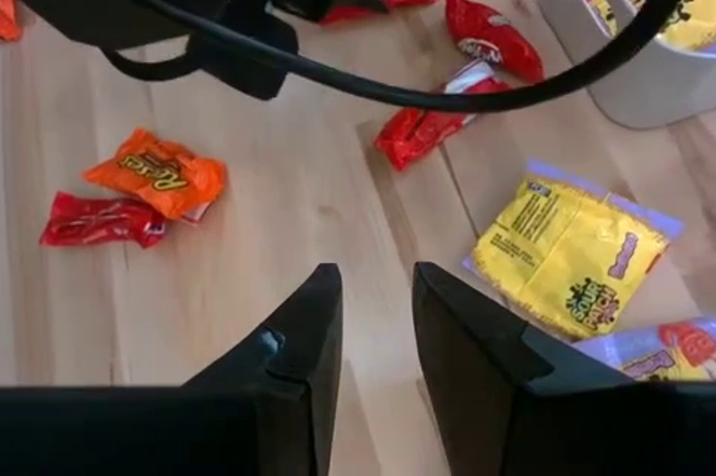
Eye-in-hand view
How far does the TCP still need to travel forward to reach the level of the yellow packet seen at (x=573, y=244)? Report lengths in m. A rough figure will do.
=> 0.12 m
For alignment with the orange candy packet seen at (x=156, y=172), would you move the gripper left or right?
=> left
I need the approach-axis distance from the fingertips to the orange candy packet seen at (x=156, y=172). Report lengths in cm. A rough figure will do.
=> 19 cm
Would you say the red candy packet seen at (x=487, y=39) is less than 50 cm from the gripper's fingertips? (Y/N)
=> Y
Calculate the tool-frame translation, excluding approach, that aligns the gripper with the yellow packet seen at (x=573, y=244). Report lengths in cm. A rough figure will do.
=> 10 cm right, then 5 cm down
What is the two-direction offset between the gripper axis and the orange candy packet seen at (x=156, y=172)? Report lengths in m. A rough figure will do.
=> 0.13 m left, then 0.03 m down
